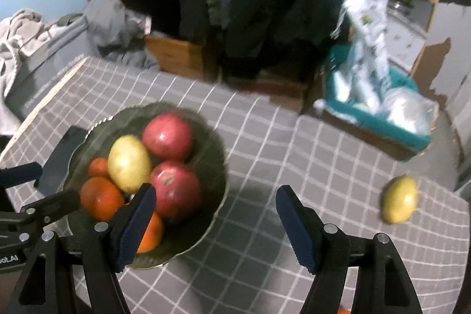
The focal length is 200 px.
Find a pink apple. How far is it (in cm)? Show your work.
Position in the image: (168, 135)
Edges: (149, 122), (188, 153)
Span in pixels = √((188 - 149)² + (153 - 122)²) = 50 px
Actual span ≈ 6.5 cm
Depth = focal length × actual span / span in pixels = 200 × 6.5 / 50 = 26.0 cm
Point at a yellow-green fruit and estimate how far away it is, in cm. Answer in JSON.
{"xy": [128, 158], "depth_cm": 23.1}
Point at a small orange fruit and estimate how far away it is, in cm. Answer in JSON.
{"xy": [152, 237], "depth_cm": 19.3}
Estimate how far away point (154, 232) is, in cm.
19.8
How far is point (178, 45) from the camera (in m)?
0.76
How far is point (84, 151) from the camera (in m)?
0.27
